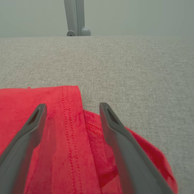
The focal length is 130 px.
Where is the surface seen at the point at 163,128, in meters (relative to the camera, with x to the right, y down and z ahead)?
(0.062, 0.030, 0.141)

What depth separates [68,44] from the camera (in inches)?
9.45

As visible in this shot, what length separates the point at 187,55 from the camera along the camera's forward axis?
22.3 cm

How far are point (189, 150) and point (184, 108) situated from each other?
1.76 inches

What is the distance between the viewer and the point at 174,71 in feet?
0.638

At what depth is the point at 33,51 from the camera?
0.225 meters

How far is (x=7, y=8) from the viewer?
46.1 cm

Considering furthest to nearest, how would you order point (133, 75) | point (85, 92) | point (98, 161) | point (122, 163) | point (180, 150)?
point (133, 75), point (85, 92), point (180, 150), point (98, 161), point (122, 163)

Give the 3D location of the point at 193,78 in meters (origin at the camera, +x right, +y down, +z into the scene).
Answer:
(0.117, -0.023, 0.188)

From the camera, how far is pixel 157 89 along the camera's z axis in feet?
0.566

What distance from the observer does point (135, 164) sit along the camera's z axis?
67 millimetres

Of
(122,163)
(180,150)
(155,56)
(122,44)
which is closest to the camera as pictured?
(122,163)

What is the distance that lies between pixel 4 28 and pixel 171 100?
0.682 meters

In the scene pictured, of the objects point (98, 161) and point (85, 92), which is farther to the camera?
point (85, 92)

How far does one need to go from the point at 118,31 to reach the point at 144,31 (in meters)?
0.095

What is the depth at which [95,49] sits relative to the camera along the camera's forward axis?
9.01 inches

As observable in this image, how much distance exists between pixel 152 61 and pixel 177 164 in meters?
0.137

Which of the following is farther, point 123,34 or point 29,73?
point 123,34

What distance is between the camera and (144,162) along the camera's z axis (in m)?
0.068

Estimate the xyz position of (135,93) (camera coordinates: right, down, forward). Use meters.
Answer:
(0.043, -0.004, 0.166)

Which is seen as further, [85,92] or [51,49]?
[51,49]

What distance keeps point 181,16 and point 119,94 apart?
494mm

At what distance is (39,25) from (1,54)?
0.371 meters
